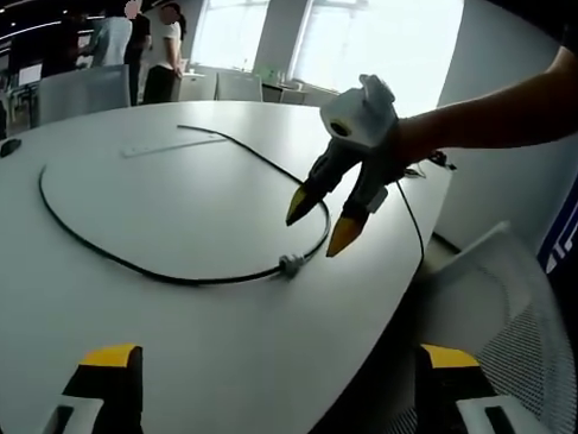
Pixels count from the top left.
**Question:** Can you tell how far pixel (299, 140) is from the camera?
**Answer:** 83.9cm

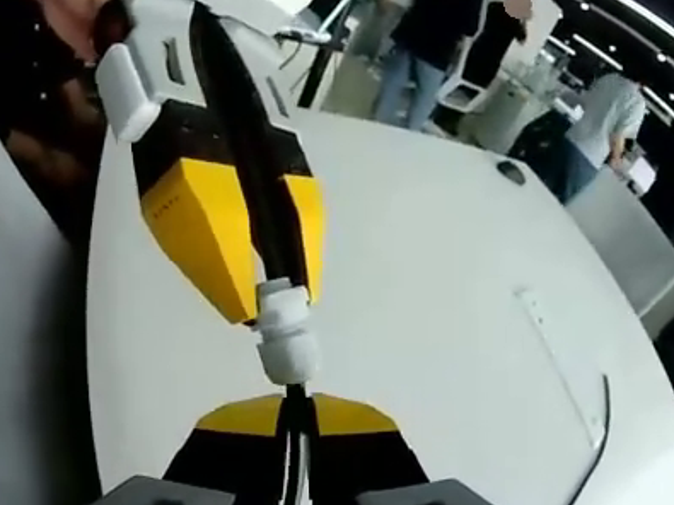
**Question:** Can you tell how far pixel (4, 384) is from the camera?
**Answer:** 16.7cm

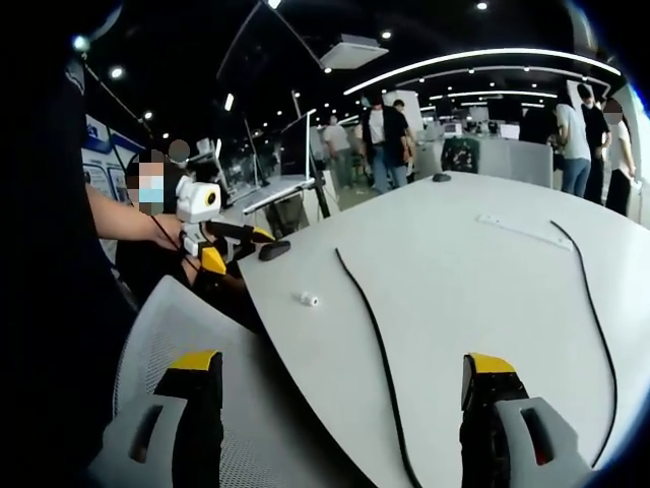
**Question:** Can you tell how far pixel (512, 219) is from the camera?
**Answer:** 45.3cm

